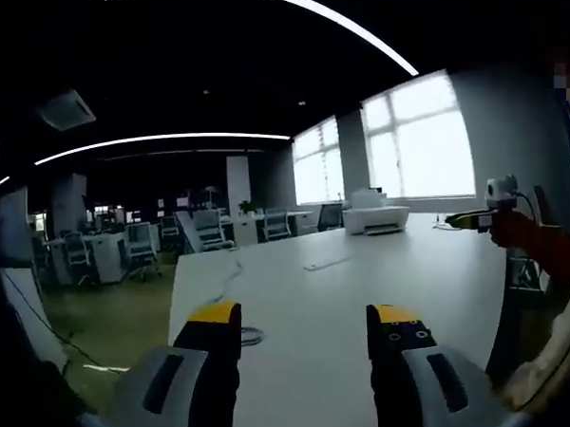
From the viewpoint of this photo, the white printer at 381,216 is 1.145m away.
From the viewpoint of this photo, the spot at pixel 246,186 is 5.673m away.
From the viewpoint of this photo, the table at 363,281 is 0.500m away.
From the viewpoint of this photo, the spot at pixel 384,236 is 1.021m away.
